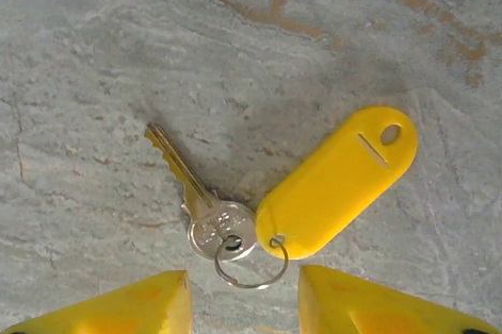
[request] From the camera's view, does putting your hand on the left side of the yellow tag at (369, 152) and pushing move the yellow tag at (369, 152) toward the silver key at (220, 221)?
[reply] no
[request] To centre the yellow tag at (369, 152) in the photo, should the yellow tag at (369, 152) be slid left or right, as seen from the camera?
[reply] left
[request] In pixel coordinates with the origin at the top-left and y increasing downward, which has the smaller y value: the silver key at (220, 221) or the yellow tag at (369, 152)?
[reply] the yellow tag
